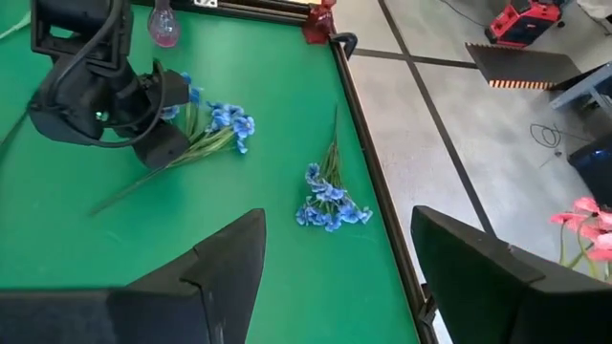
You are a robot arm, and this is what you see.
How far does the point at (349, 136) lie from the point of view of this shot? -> 67 centimeters
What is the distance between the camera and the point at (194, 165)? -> 53 centimeters
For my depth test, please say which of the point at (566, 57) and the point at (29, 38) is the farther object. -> the point at (566, 57)
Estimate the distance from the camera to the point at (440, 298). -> 9 centimeters
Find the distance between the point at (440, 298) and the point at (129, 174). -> 51 centimeters
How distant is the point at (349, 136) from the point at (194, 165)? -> 32 centimeters
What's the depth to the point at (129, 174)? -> 49 centimeters
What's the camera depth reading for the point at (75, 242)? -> 42 centimeters
